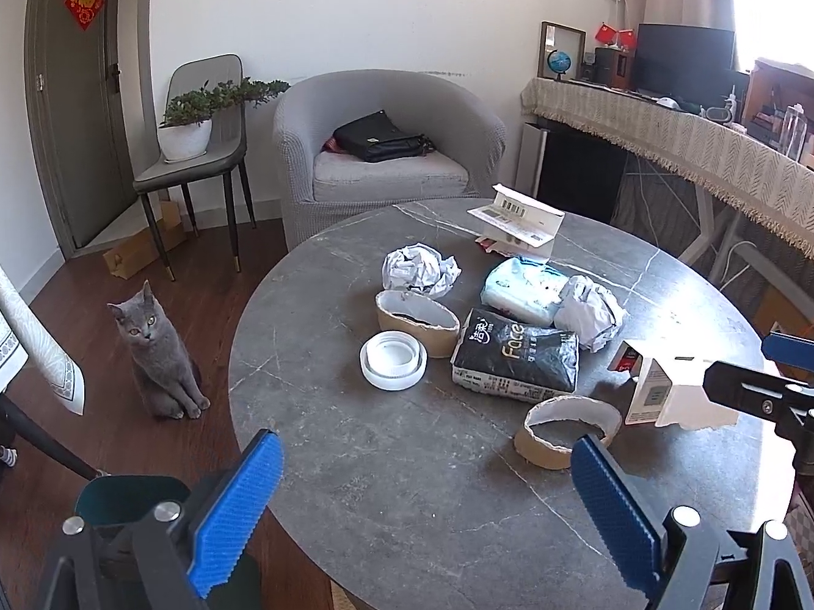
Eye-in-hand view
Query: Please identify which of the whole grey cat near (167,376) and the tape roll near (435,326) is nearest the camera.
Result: tape roll
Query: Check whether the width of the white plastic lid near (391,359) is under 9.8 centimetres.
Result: Yes
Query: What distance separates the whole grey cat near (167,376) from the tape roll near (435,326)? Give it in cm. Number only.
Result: 71.6
